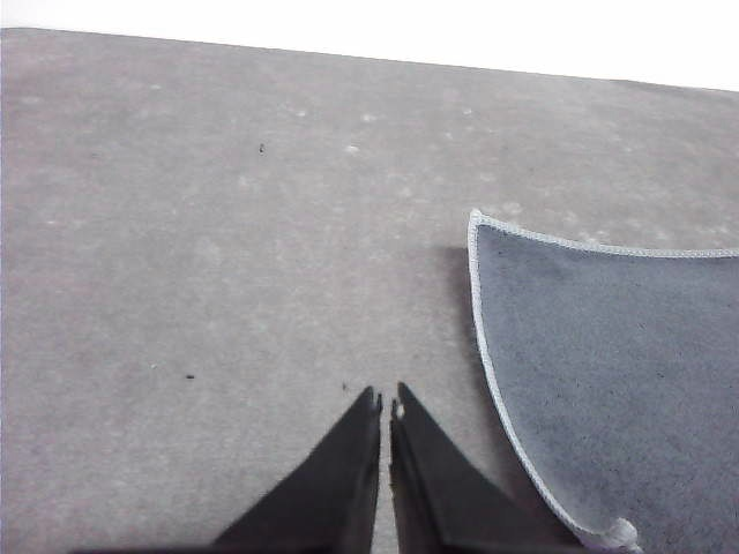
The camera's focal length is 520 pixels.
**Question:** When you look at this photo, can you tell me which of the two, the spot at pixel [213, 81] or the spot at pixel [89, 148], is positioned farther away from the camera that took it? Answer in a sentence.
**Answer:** Between the spot at pixel [89, 148] and the spot at pixel [213, 81], the one that lies farther from the camera is the spot at pixel [213, 81].

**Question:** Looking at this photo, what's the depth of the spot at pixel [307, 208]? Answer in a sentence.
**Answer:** In this image, the depth of the spot at pixel [307, 208] is roughly 15.0 inches.

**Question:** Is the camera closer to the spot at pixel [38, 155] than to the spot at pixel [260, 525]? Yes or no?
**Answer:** no

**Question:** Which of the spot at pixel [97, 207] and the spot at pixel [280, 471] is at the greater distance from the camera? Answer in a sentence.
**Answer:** Of the pair the spot at pixel [97, 207] and the spot at pixel [280, 471], the one farther out is the spot at pixel [97, 207].

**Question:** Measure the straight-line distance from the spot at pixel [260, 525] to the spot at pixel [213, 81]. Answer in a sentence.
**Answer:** Between the spot at pixel [260, 525] and the spot at pixel [213, 81], the distance is 22.3 inches.

